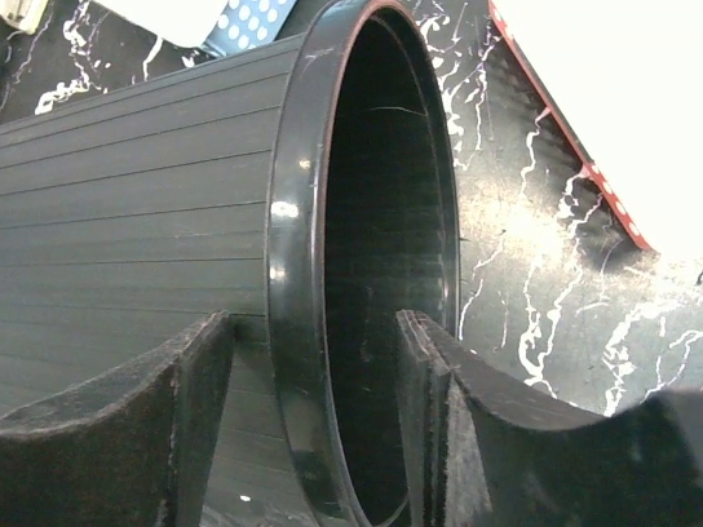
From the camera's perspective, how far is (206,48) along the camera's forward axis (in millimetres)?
351

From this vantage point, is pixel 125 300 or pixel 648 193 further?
pixel 648 193

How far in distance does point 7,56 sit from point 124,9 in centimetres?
22.6

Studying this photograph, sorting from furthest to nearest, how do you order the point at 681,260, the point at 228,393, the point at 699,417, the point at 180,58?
the point at 180,58 > the point at 681,260 > the point at 228,393 > the point at 699,417

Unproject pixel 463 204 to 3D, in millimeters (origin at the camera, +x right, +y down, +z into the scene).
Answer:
(77, -41, 354)

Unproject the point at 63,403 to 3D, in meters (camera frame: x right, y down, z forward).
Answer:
(-0.045, 0.022, 0.078)

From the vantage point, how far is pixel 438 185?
26.3 cm

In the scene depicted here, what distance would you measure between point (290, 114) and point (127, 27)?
385mm

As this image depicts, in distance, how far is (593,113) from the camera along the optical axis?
0.332 m

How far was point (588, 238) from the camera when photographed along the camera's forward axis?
33.1 cm

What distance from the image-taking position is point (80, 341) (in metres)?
0.168

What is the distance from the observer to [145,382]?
87 millimetres

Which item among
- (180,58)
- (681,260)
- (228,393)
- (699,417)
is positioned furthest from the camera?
(180,58)

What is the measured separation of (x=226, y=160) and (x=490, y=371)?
9.5cm

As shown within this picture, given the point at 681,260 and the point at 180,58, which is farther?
the point at 180,58

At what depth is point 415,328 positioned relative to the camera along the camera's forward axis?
126mm

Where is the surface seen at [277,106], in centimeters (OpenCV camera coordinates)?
(-2.1, -4.5, 14.5)

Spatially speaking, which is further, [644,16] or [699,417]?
[644,16]

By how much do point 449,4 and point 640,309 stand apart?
0.244m

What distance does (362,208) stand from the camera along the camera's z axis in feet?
0.883

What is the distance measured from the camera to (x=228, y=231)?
5.62 inches

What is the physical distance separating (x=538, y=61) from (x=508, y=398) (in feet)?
0.793

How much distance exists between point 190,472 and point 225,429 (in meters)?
0.044
